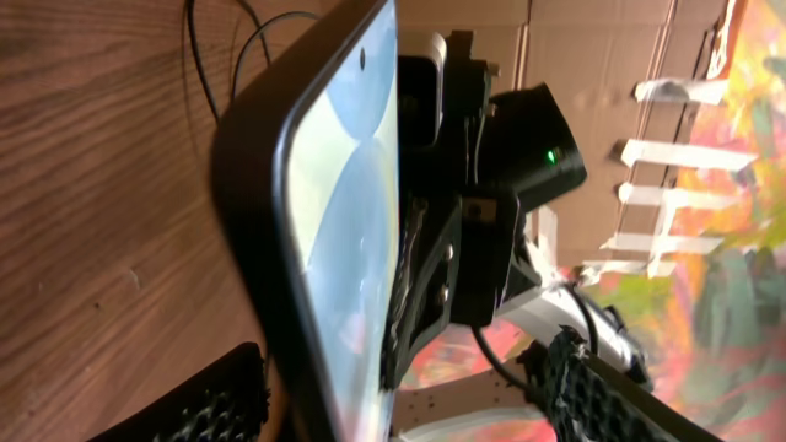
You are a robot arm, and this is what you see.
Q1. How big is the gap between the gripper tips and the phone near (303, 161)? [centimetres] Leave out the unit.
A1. 6.3

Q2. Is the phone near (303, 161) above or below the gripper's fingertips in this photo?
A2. above

